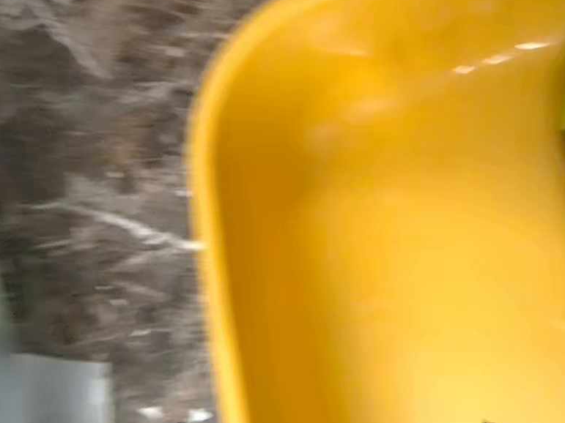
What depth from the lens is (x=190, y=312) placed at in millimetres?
253

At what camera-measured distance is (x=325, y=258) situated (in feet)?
0.737

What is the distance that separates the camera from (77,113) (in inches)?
11.33

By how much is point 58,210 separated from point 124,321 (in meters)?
0.072

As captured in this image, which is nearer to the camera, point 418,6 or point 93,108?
point 418,6

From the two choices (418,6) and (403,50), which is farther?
(403,50)

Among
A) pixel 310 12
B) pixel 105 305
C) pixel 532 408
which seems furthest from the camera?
pixel 105 305

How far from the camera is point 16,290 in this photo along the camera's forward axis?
299mm

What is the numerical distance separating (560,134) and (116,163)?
219 millimetres

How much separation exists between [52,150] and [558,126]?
264 mm

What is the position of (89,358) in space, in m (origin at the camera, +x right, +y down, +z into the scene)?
(-0.101, 0.071, 0.277)

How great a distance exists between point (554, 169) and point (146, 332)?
205 millimetres

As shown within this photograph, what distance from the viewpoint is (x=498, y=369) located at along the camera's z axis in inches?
7.65

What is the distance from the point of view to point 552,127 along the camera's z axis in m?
0.189

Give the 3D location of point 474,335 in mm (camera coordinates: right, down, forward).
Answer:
(78, 46, 198)

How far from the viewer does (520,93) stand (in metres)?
0.194

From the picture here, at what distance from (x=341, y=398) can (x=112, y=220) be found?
14.8 cm

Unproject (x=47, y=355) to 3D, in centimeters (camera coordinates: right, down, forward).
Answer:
(-12.7, 7.2, 28.8)

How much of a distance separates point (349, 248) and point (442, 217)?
43 mm

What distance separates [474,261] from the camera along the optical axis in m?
0.199

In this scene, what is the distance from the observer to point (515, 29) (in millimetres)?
186

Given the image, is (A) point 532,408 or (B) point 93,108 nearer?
(A) point 532,408

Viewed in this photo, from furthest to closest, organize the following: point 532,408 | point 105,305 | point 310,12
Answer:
point 105,305, point 532,408, point 310,12
